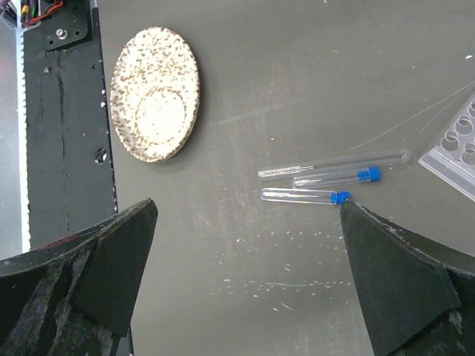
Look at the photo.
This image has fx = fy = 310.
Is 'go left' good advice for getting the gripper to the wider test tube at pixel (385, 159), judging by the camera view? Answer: no
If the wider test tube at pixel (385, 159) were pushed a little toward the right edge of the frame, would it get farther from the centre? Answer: yes
